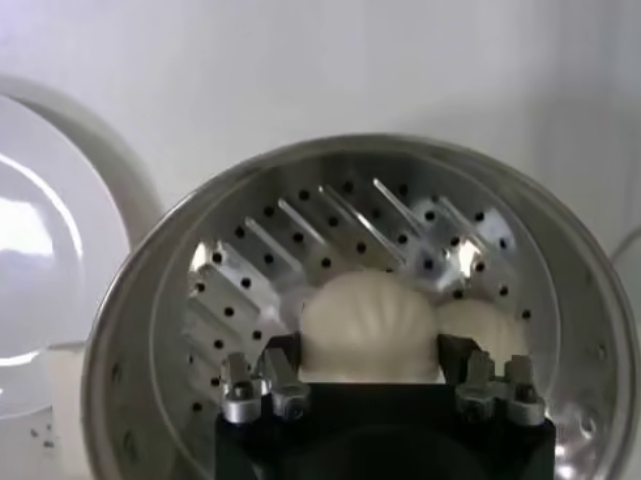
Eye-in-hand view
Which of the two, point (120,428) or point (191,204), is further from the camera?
point (120,428)
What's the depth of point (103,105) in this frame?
about 404 millimeters
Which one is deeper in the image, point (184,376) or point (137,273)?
point (184,376)
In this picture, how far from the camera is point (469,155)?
about 195 millimeters
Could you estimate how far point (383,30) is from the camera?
about 387 millimeters
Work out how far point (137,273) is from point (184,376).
about 107 millimeters
